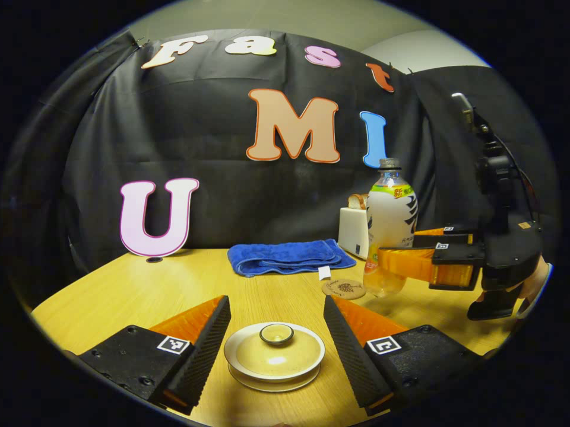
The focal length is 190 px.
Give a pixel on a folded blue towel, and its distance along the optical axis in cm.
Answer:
(287,256), 48.9 cm

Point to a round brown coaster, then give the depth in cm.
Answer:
[344,288], 33.4 cm

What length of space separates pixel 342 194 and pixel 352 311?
671 millimetres

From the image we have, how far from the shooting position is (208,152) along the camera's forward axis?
58.9 cm

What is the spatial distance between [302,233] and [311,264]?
0.265m

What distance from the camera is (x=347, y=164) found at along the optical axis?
0.719 metres

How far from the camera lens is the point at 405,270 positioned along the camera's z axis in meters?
0.169

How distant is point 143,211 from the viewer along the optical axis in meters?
0.538

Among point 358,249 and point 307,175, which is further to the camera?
point 307,175

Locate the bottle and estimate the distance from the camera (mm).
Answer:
[389, 220], 204 mm

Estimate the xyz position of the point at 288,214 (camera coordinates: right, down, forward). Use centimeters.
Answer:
(1.4, 0.6, 69.6)

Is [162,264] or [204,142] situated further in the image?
[204,142]

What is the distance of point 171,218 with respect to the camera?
1.885ft

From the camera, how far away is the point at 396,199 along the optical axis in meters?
0.196

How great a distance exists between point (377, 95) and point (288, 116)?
0.508 meters

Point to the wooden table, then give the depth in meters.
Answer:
(135, 291), 0.267 meters

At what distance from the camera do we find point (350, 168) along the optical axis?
724 millimetres

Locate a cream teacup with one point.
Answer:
(275,354)

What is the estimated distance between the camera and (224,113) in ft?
1.878

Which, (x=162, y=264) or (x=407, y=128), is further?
(x=407, y=128)

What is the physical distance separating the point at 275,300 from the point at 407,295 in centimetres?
25.5

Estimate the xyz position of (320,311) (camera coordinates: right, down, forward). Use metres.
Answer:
(0.059, 0.177, 0.262)
